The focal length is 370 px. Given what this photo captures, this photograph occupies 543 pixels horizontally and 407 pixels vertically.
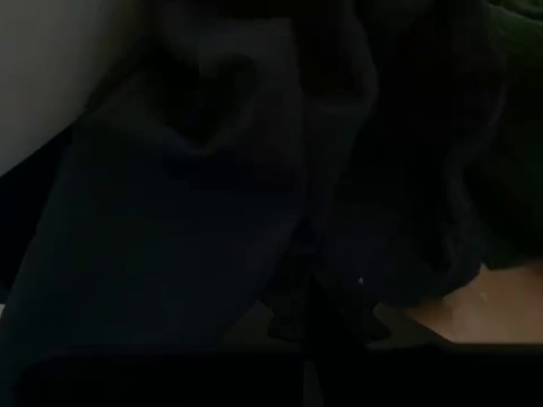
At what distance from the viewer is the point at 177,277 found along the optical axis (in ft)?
0.458

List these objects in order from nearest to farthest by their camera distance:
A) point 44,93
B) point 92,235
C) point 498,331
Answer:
1. point 92,235
2. point 44,93
3. point 498,331

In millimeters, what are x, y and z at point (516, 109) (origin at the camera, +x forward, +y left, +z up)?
(215, -146, 56)

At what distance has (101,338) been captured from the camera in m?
0.129

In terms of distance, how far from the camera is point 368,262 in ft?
0.641

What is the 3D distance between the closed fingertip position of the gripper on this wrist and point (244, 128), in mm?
58

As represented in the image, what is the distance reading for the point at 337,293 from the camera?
0.258 feet

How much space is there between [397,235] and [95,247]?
144 mm

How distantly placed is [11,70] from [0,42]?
1.1cm

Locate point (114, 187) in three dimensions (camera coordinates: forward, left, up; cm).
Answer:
(14.3, 6.1, 0.6)

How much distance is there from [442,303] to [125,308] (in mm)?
166

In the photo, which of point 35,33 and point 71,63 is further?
point 71,63

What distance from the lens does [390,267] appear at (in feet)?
0.640

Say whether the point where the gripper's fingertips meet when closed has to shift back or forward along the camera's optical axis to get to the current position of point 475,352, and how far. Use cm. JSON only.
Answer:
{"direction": "back", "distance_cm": 7.4}

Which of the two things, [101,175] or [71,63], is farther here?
[71,63]

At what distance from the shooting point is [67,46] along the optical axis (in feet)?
0.554

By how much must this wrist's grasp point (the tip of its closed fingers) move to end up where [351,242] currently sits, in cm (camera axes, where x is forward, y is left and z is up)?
(8.5, -3.1, -0.1)

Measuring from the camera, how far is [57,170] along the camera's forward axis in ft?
0.585

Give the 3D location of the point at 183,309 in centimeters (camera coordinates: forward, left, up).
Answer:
(13.8, 3.3, -4.0)

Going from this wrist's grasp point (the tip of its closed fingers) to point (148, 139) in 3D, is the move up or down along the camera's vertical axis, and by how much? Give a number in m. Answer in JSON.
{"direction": "up", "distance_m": 0.045}

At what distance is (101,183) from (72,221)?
17mm

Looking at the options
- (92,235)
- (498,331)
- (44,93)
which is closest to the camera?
(92,235)

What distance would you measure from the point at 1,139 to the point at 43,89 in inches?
1.16

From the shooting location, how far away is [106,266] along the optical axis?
0.137m

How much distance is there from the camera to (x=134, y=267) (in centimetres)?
14.0

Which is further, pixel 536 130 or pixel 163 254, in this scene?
pixel 536 130

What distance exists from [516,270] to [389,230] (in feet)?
0.307
